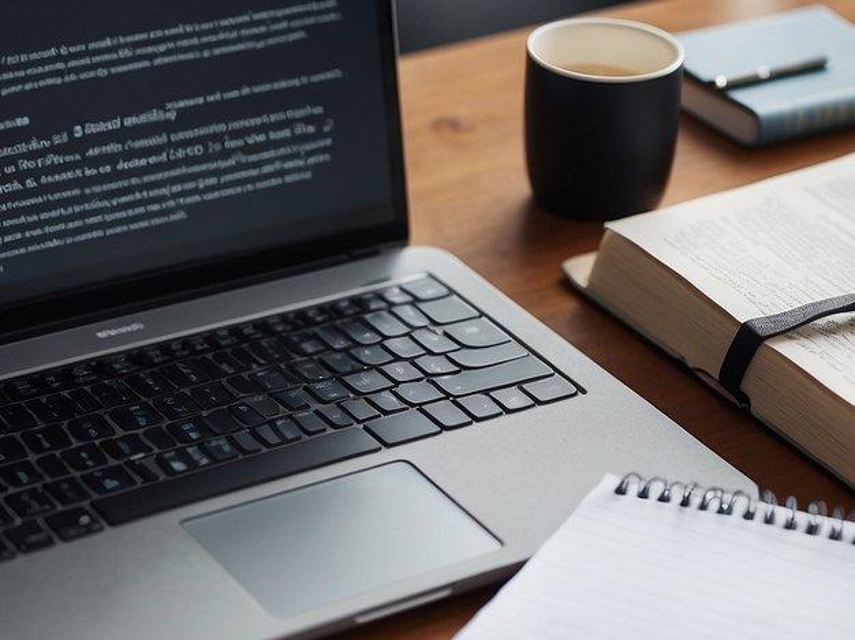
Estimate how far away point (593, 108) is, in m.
1.126
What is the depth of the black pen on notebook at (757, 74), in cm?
127.3
